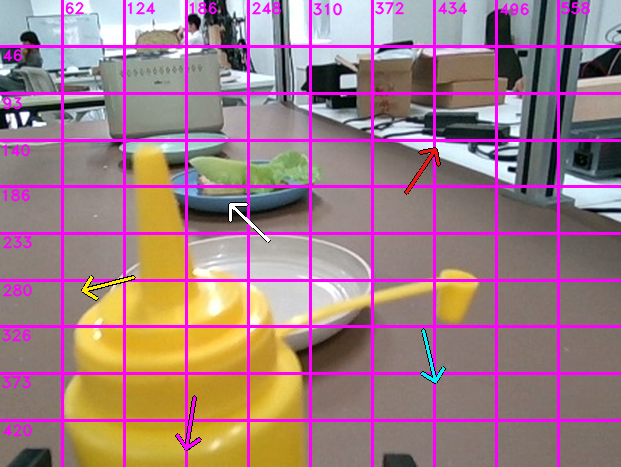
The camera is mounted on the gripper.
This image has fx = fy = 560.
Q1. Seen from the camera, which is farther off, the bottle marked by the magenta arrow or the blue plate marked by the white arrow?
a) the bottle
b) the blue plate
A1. b

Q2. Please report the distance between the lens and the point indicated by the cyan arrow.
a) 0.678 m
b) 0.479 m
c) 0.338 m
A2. c

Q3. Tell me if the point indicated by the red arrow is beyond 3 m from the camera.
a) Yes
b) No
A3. b

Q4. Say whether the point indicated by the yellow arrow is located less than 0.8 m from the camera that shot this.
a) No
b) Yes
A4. b

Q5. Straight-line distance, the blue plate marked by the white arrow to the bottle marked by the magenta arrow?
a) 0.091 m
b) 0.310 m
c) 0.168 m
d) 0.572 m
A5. d

